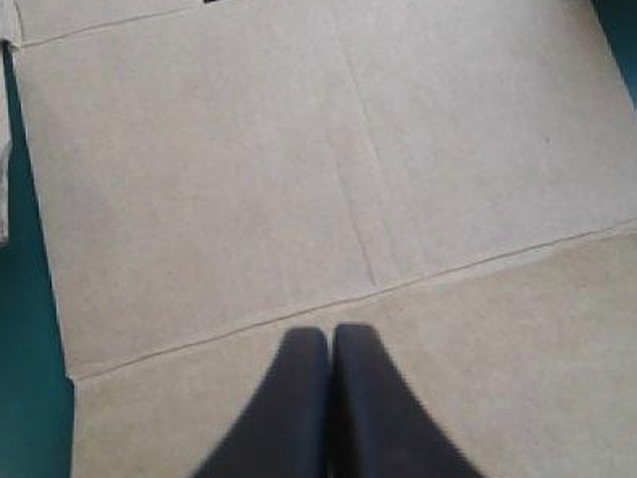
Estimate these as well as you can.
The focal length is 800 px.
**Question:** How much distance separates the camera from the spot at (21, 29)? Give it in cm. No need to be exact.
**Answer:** 24 cm.

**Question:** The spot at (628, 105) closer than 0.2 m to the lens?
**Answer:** Nope.

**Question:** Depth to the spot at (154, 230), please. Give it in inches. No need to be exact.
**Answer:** 9 in.

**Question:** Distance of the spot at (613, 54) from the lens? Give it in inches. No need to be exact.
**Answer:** 10 in.

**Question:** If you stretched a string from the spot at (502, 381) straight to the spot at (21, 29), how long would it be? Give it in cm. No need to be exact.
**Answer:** 17 cm.

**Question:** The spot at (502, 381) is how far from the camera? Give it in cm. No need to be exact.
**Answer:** 22 cm.

